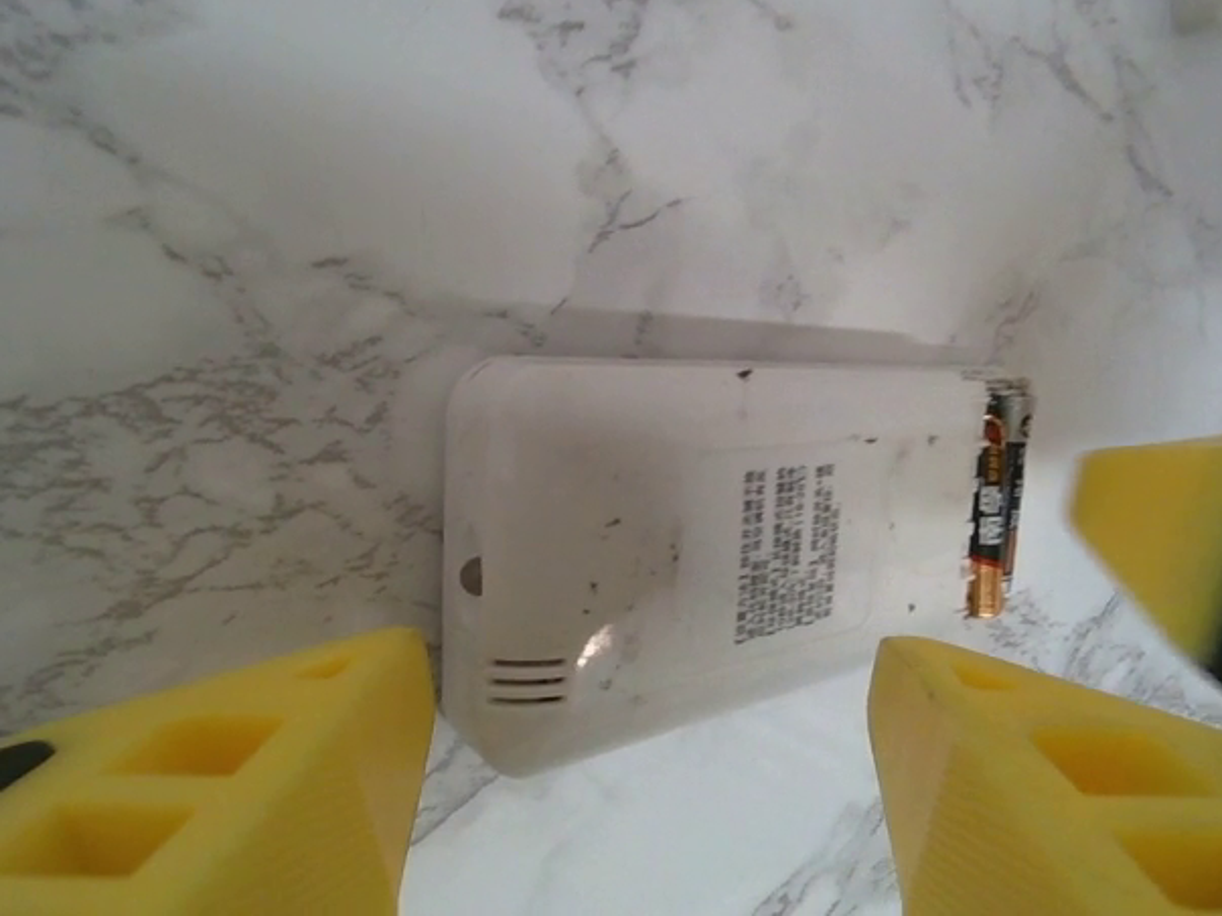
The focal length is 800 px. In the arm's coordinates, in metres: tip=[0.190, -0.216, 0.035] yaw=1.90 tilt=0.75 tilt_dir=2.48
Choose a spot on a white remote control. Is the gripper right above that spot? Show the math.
White remote control: at (690, 554)
Where the gripper would land: (616, 651)
Gap right in the picture ≈ 0.011 m
Gap up in the picture ≈ 0.011 m
Picture right, in the arm's axes = (cos(yaw), sin(yaw)) = (cos(1.90), sin(1.90)) = (-0.323, 0.946)
Picture up, in the arm's axes = (-sin(yaw), cos(yaw)) = (-0.946, -0.323)
Move = gap right × picture right + gap up × picture up = 0.011 × (-0.323, 0.946) + 0.011 × (-0.946, -0.323) = (-0.014, 0.007) m
Goal = tip + move = (0.190, -0.216) + (-0.014, 0.007) = (0.176, -0.209) m
Length of the move = √((-0.014)² + 0.007²) = 0.016 m
Lined up (within 0.02 m)? 0.016 < 0.02, so yes
